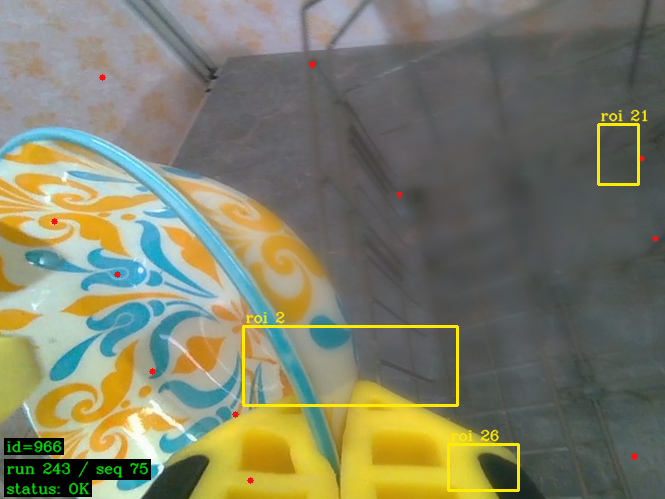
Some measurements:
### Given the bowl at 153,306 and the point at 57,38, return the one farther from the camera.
The point at 57,38

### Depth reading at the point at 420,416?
About 7.5 centimeters

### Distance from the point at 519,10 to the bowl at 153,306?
About 51.9 centimeters

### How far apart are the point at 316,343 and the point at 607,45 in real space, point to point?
About 52.4 centimeters

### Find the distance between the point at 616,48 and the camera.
About 43.3 centimeters

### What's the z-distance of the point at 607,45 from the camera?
About 44.0 centimeters

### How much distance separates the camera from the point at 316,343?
About 7.4 centimeters

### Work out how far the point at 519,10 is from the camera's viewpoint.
About 47.5 centimeters

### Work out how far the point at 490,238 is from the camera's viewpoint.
About 41.8 centimeters

